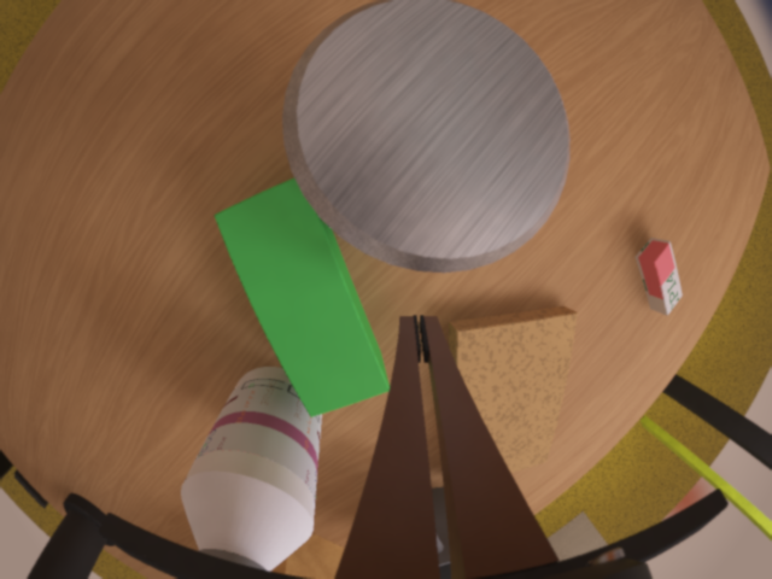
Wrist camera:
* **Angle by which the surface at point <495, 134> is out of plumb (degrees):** 90
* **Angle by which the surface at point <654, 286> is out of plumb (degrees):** 1
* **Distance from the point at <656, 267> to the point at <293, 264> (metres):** 0.252
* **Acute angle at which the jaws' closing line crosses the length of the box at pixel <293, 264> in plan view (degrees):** 70
